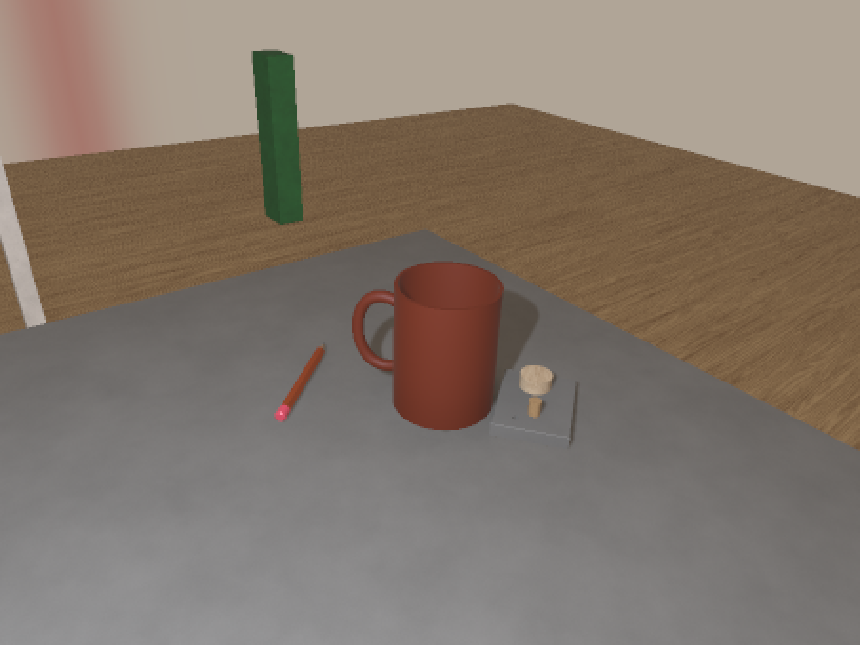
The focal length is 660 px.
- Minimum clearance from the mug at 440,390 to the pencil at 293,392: 5 centimeters
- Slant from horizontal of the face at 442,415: 90°
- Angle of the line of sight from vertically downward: 61°
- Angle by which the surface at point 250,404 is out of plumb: 90°
